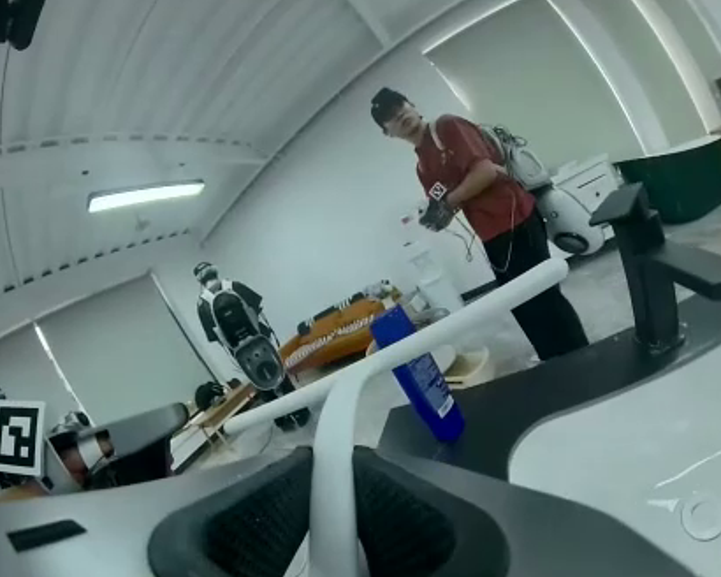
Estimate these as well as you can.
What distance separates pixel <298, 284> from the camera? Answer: It's roughly 3752 mm from the lens.
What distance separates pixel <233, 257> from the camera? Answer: It's roughly 3993 mm from the lens.
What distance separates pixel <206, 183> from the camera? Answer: It's roughly 3067 mm from the lens.
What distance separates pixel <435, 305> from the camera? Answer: It's roughly 2813 mm from the lens.
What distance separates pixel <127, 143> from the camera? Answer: It's roughly 1595 mm from the lens.
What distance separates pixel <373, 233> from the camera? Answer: It's roughly 3159 mm from the lens.
